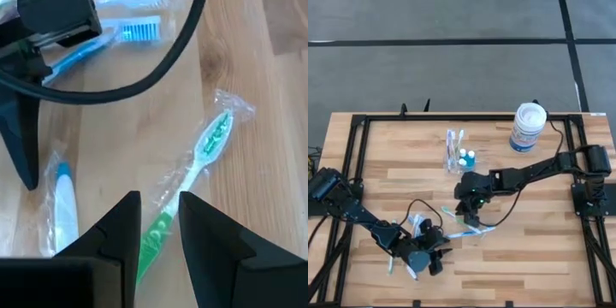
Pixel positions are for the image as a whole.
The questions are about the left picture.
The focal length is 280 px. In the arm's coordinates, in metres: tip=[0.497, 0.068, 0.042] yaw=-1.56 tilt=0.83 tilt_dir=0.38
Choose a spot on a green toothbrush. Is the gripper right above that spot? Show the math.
Green toothbrush: pixel (192, 175)
Where the gripper would land: (185, 221)
Offset right in the image ≈ 0.006 m
Offset up in the image ≈ 0.025 m
Image right, in the arm's axes = (cos(yaw), sin(yaw)) = (cos(-1.56), sin(-1.56)) = (0.011, -1.000)
Image up, in the arm's axes = (-sin(yaw), cos(yaw)) = (1.000, 0.011)
Move = offset right × image right + offset up × image up = 0.006 × (0.011, -1.000) + 0.025 × (1.000, 0.011) = (0.025, -0.006) m
Target = tip + move = (0.497, 0.068) + (0.025, -0.006) = (0.522, 0.062) m
Length of the move = √(0.025² + (-0.006)²) = 0.026 m
Lined up (within 0.02 m)? 0.026 ≥ 0.02, so no
